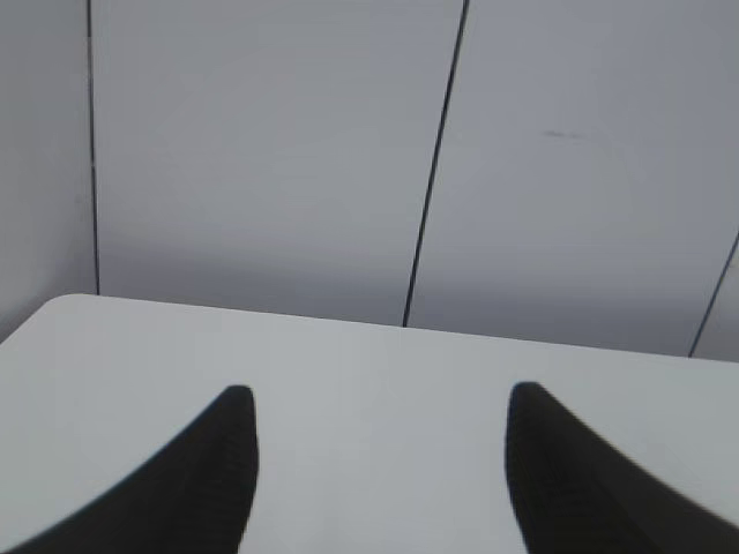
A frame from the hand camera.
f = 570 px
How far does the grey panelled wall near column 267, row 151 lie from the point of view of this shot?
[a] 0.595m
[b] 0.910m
a
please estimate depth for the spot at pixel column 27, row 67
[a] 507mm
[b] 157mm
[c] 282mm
a
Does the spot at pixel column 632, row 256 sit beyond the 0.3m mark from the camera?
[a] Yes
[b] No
a
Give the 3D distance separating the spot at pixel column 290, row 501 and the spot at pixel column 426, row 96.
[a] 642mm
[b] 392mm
b
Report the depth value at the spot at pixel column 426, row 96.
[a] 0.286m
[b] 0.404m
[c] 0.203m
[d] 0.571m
d
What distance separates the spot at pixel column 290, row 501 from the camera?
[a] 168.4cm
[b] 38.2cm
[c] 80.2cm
b
